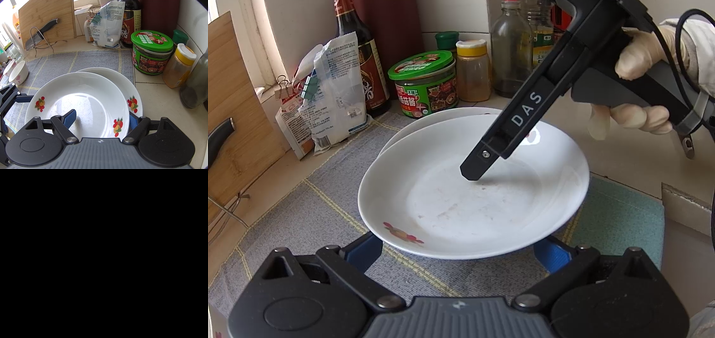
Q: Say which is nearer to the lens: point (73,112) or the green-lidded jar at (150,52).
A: point (73,112)
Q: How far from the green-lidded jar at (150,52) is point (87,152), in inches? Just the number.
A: 7.5
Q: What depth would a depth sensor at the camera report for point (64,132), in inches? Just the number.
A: 2.5
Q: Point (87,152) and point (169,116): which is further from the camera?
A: point (169,116)
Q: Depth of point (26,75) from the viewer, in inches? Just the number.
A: 12.0
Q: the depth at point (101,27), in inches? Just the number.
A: 9.8
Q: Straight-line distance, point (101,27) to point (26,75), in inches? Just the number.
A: 13.0
